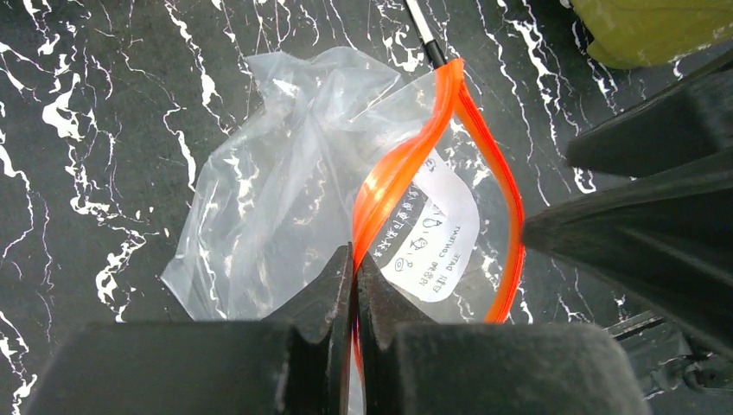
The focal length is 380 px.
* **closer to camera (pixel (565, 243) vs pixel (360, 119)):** pixel (565, 243)
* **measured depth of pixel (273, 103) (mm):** 343
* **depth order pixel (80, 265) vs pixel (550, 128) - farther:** pixel (550, 128)
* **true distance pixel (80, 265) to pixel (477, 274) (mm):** 357
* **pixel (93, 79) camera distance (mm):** 323
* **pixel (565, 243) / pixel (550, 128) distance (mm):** 284
